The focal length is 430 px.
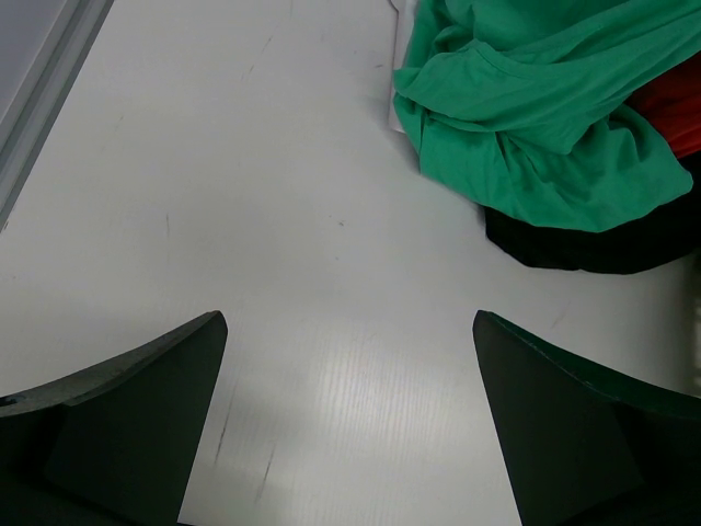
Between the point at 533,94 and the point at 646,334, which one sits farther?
the point at 646,334

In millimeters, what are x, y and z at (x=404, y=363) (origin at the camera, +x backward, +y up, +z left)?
(-382, -83, -46)

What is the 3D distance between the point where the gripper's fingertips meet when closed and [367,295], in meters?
0.240

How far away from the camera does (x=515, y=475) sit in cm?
11.5

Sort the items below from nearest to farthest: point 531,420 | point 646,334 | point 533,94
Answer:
point 531,420, point 533,94, point 646,334

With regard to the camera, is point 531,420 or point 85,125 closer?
point 531,420

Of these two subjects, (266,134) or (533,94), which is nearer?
(533,94)

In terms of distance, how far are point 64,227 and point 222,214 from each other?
126mm

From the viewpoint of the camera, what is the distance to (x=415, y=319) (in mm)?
394

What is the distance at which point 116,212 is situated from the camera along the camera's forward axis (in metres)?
0.359

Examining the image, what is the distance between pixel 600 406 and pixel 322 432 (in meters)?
0.308

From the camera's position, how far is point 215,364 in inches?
5.55

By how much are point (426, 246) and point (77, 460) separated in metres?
0.365

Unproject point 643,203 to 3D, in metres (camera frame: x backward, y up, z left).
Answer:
(-0.388, 0.061, -0.266)

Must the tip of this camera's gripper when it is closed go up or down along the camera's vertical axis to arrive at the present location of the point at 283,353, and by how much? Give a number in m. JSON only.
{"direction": "down", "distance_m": 0.053}

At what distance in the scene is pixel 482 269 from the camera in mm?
421

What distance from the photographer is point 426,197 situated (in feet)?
1.396

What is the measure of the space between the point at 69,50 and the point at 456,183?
0.382 metres

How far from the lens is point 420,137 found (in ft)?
1.322

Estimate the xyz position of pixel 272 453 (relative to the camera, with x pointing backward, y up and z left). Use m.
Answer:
(-0.342, -0.146, 0.064)

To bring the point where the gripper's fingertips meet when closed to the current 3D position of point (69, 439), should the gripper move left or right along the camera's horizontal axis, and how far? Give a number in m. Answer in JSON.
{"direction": "left", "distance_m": 0.045}

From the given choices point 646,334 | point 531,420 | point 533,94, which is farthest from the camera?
point 646,334

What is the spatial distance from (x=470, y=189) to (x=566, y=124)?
9.8 centimetres

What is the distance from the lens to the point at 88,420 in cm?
7.4

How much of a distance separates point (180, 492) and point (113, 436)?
0.138 feet

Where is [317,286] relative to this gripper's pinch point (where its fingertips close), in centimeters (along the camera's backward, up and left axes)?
(-23.1, 0.2, 3.0)

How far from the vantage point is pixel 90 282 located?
1.123 ft
